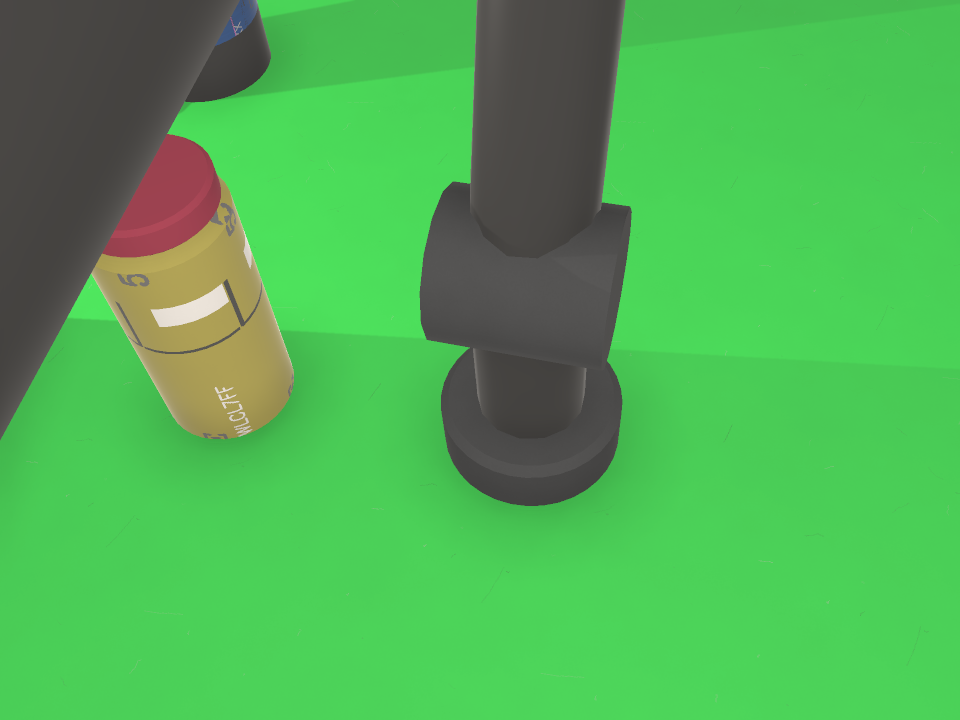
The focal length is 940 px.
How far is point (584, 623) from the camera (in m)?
0.417
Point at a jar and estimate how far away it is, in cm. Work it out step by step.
Position in the image: (195, 298)
Edges: (125, 331), (253, 258)
Span in pixels = √((253 − 125)² + (331 − 258)²) = 147 px
True span ≈ 6.4 cm
Distance = focal length × true span / span in pixels = 940 × 6.4 / 147 = 40.9 cm
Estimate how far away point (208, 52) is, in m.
0.114
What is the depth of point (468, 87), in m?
0.646
